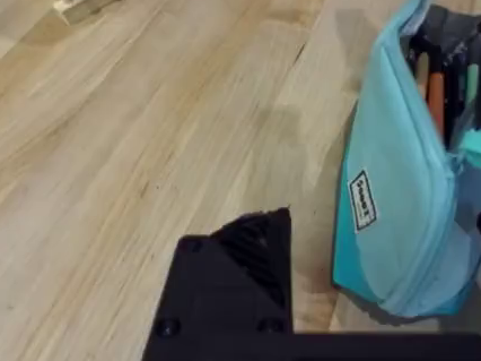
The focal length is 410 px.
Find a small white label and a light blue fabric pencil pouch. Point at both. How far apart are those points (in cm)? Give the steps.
Small white label: at (359, 188), depth ~ 24.1 cm
Light blue fabric pencil pouch: at (417, 188), depth ~ 19.6 cm
Gap across the image ~ 2.0 cm
Depth gap = 24.1 - 19.6 = 4.5 cm
Total distance = sqrt(gap across the image**2 + depth gap**2) = sqrt(2.0**2 + 4.5**2) = 4.9 cm
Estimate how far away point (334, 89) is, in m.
0.334
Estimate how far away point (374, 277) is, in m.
0.219
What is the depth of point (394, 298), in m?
0.207
